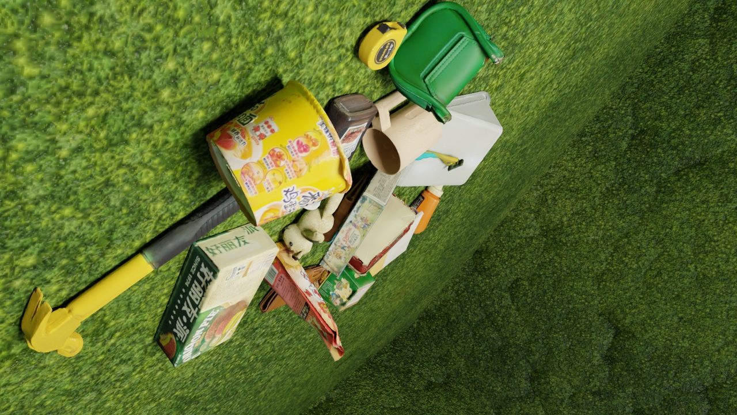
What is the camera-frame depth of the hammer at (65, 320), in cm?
62.2
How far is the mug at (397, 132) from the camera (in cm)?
83.1
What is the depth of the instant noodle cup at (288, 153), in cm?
56.8
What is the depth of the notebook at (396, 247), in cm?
124.7
